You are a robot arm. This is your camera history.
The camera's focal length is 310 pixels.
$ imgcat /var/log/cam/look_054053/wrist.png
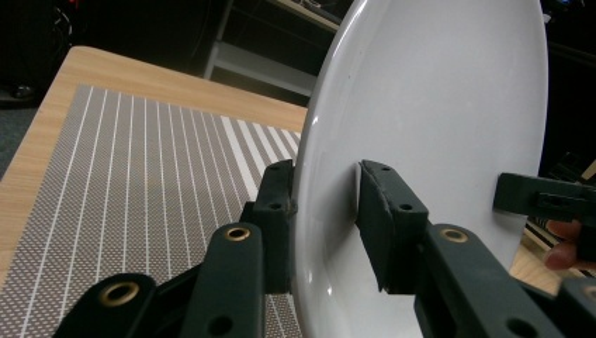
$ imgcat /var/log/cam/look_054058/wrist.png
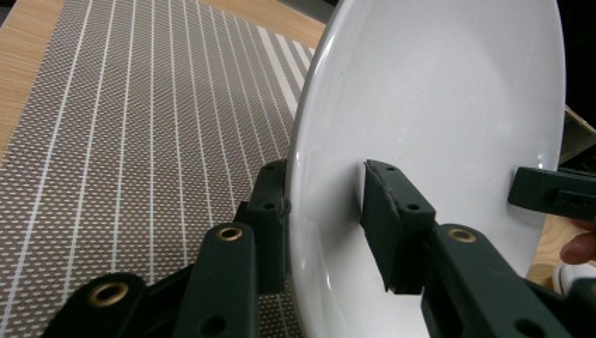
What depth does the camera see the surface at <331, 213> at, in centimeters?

9.3

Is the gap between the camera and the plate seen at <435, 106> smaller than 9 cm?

no

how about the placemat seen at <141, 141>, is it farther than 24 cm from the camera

no

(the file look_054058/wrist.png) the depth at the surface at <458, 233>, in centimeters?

7.0

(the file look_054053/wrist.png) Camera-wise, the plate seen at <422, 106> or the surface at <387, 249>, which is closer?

surface at <387, 249>

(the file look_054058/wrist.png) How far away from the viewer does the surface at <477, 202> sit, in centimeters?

17.1

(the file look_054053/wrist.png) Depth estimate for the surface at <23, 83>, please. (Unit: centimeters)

113.0

